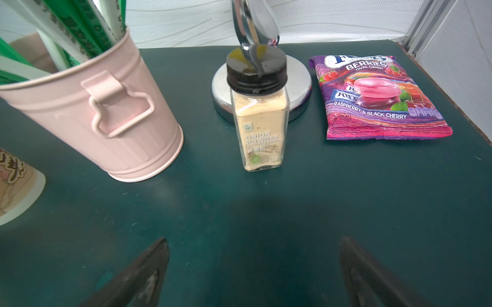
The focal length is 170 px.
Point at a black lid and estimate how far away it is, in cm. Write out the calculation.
Position in the image: (248, 81)
Endpoints: (227, 71), (286, 68)
Span in the image = √((286 − 227)² + (71 − 68)²) = 59 px
Physical span ≈ 4.5 cm
Distance = focal length × physical span ÷ span in the image = 170 × 4.5 ÷ 59 = 13.0 cm
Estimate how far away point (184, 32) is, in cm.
37.6
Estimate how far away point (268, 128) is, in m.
0.155
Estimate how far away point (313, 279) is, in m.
0.140
